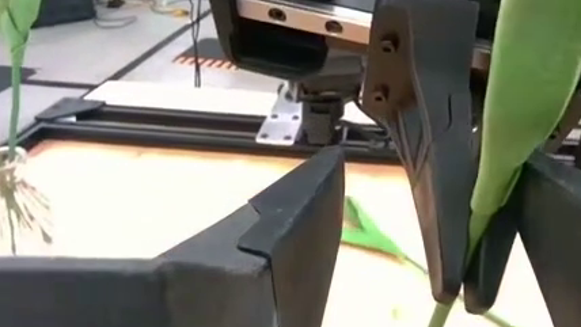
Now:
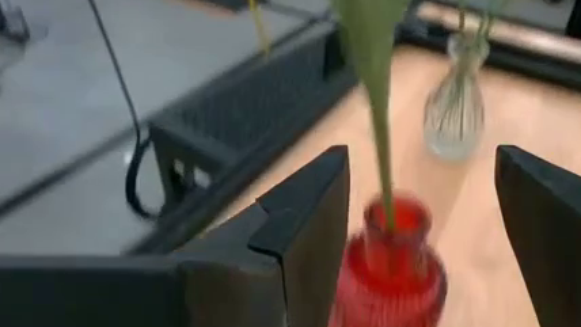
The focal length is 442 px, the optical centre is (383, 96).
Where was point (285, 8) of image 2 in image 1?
[52, 83]
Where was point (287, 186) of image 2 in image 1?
on the gripper
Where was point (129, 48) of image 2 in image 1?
out of view
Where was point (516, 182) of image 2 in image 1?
on the gripper
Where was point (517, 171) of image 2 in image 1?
on the gripper
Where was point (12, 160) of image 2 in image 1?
out of view
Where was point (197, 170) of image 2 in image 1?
out of view
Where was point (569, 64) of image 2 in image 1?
[230, 123]
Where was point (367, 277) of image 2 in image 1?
out of view
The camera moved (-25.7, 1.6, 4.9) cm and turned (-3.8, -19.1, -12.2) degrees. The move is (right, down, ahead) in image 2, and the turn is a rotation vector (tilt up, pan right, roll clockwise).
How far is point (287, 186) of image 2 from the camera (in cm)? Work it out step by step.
Match in image 1: it moves with the camera, so can't triangulate
Estimated depth ≈ 8.2 cm
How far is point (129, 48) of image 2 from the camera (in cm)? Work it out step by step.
Match in image 1: out of view, so can't triangulate
Estimated depth ≈ 230.7 cm
